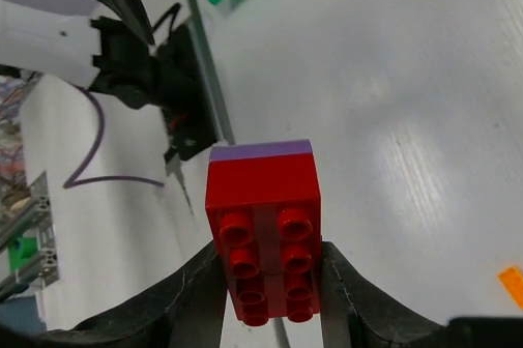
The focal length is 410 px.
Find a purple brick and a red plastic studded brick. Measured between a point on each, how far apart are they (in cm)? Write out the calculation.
Purple brick: pixel (245, 151), depth ≈ 12.5 cm
Red plastic studded brick: pixel (262, 191), depth ≈ 11.3 cm
Offset in the image plane ≈ 1.4 cm
Depth offset = 12.5 - 11.3 = 1.2 cm
Distance = sqrt(offset in the image plane^2 + depth offset^2) = sqrt(1.4^2 + 1.2^2) = 1.8 cm
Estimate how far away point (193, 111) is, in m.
0.569
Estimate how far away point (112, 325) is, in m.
0.074
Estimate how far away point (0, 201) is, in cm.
191.1
